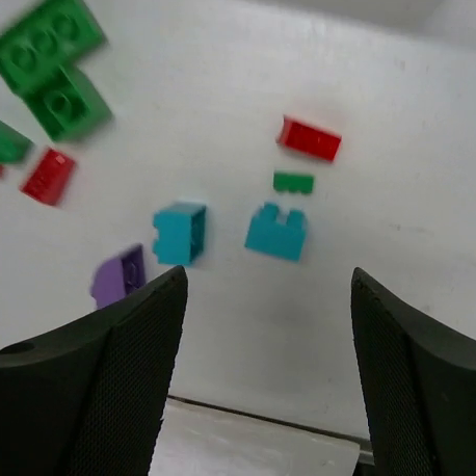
How far across, left or right, is the small green lego near (x=67, y=106) from the jaws?
1) right: 121 mm 2) left: 121 mm
=> 2
How deep is the teal lego near (x=276, y=237) relative to the fingertips, in the gripper's pointing direction?
1) 29 mm 2) 60 mm
=> 2
Lateral offset, tool tip to the red lego near (x=307, y=138)? Use mm.
=> Right: 18 mm.
How far ahead of the fingertips, along the gripper's axis, is the small green lego near (x=67, y=106)?
1) 122 mm 2) 173 mm
=> 1
Distance the end effector must still advance to draw level with the red lego near (x=307, y=138)?
1) 32 mm 2) 17 mm 3) 57 mm 4) 105 mm
=> 4
